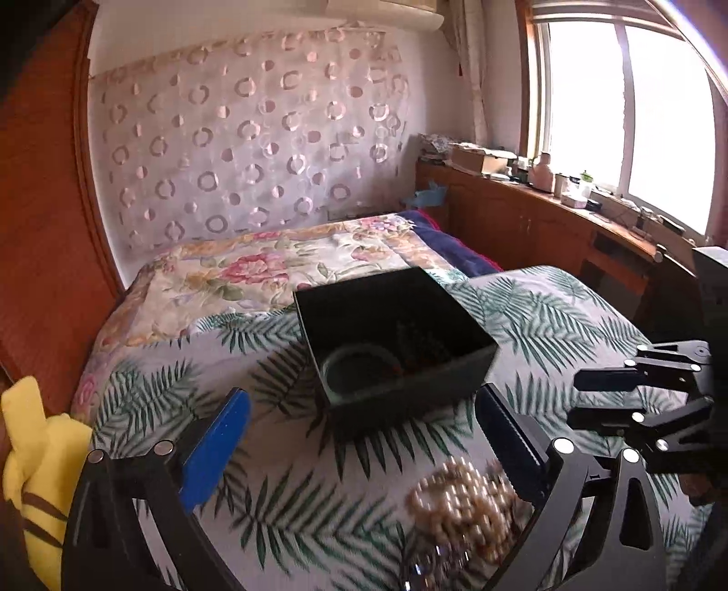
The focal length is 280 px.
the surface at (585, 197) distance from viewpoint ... 107.8 centimeters
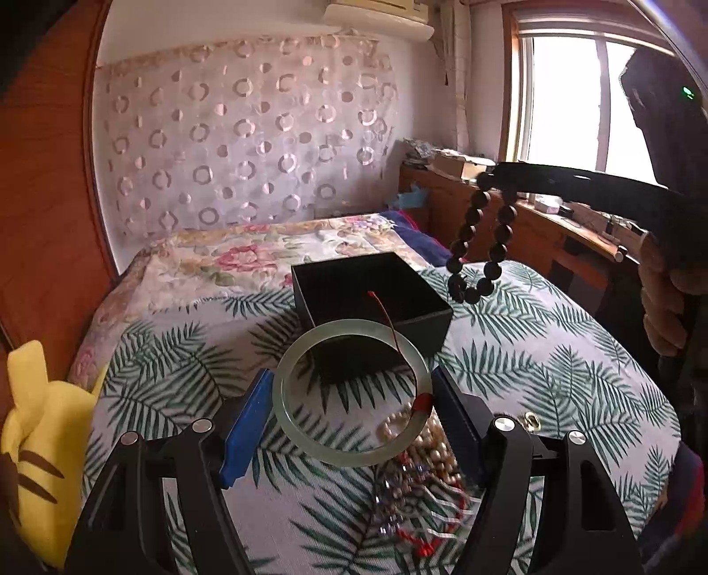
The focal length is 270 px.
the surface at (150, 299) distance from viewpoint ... 71.0 centimeters
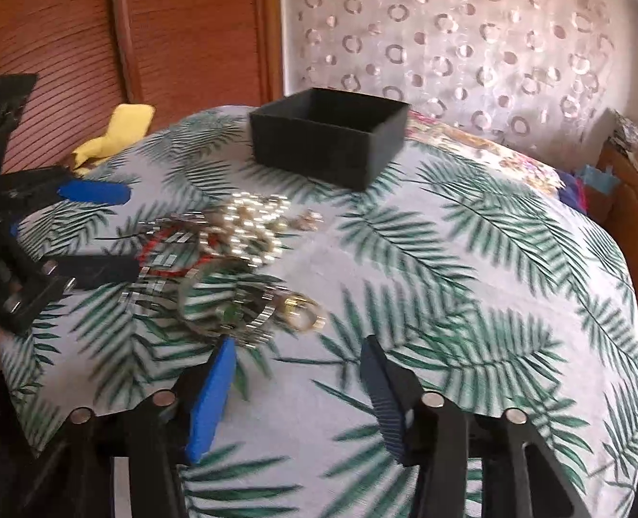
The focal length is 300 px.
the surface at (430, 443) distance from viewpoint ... 6.3 centimeters
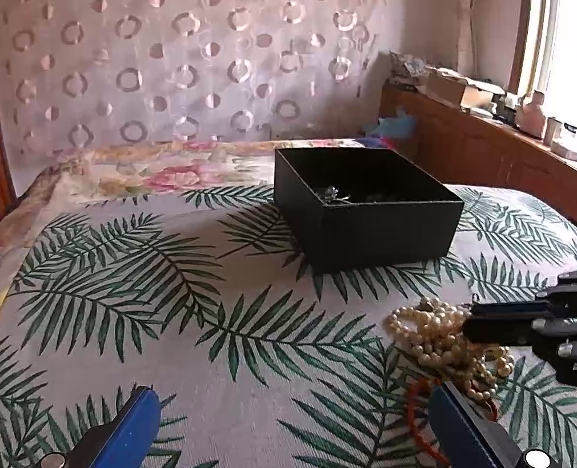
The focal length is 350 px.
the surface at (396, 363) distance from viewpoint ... 18.9 centimeters
